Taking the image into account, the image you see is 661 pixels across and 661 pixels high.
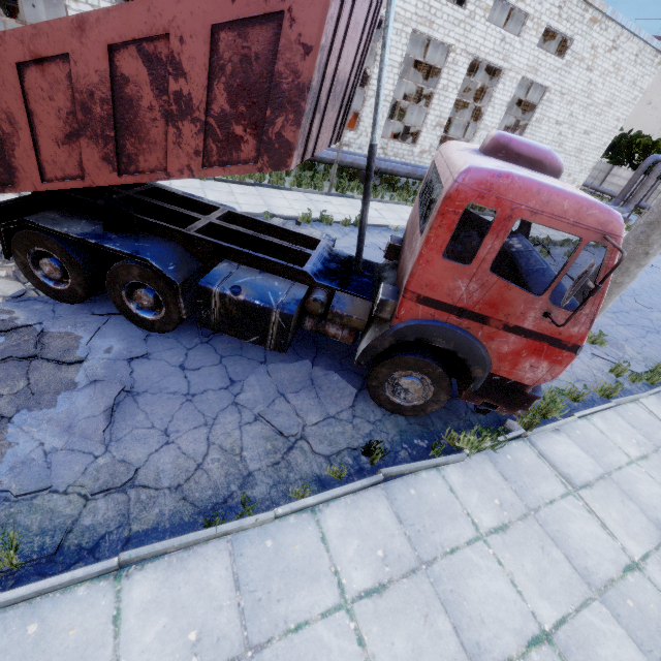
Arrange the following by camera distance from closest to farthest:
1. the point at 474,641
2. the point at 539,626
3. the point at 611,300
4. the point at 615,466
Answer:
the point at 474,641 < the point at 539,626 < the point at 611,300 < the point at 615,466

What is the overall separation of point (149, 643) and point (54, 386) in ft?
10.8

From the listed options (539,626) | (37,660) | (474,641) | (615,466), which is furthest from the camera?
(615,466)

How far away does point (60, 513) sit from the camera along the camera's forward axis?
3369mm

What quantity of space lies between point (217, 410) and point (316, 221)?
849cm

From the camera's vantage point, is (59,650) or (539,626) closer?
(59,650)

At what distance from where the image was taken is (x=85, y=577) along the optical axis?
298 centimetres

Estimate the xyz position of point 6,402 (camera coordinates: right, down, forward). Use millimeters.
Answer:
(-4034, 894, 4117)

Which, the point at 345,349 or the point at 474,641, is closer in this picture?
the point at 474,641

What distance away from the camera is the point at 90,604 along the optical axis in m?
2.92

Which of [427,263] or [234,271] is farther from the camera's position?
[234,271]

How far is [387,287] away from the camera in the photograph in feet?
15.2

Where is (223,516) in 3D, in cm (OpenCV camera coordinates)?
(-120, 209, 371)

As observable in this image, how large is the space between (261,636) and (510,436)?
4564mm

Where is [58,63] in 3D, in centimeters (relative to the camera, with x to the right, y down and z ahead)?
(-278, -272, 337)

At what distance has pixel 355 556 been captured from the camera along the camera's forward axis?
3721 mm

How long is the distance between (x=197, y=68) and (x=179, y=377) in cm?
386

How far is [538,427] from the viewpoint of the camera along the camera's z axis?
6113mm

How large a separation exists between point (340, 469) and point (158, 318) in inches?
145

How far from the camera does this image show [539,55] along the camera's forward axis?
20.8 m

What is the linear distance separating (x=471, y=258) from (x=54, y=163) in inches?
204

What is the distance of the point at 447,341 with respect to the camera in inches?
169

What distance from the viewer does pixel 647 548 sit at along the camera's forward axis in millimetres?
4676
